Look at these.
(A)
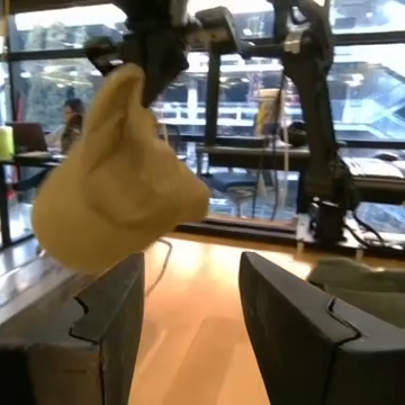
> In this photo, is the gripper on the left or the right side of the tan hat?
Right.
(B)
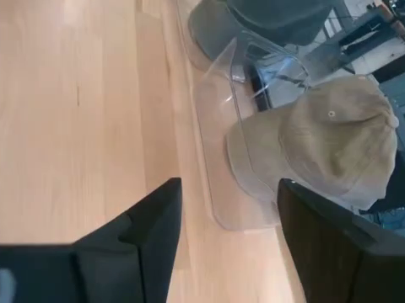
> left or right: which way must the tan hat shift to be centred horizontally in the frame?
Left.
